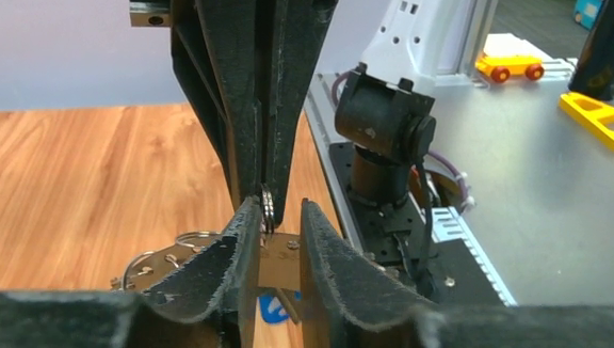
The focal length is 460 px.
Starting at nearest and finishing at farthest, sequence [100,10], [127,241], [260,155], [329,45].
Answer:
[260,155], [127,241], [100,10], [329,45]

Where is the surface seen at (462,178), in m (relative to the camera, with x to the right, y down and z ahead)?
(0.179, 0.005, 0.544)

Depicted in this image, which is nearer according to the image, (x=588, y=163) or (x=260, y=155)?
(x=260, y=155)

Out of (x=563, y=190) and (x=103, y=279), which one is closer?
(x=103, y=279)

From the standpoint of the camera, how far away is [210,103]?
0.582ft

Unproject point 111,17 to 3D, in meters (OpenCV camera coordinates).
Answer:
(-0.286, -0.229, 0.650)

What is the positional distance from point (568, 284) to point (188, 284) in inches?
17.95

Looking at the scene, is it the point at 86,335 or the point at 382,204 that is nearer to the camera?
the point at 86,335

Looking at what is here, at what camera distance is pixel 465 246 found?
471mm

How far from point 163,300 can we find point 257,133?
0.288 feet

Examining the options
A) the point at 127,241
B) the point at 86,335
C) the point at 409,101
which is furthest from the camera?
the point at 127,241

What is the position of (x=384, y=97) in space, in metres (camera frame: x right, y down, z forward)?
(0.070, -0.070, 0.421)

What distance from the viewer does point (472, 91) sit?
73.7 cm

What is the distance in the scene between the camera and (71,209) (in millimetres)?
484

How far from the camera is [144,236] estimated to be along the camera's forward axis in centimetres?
46.1

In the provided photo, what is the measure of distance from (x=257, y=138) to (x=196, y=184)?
1.290 feet

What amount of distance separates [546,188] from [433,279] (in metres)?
0.22

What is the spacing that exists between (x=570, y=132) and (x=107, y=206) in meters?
0.61

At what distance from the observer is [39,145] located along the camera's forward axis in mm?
572

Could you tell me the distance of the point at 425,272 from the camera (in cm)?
43.7

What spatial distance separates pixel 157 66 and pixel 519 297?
22.99 inches

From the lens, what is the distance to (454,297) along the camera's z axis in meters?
0.42

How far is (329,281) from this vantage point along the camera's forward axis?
87mm
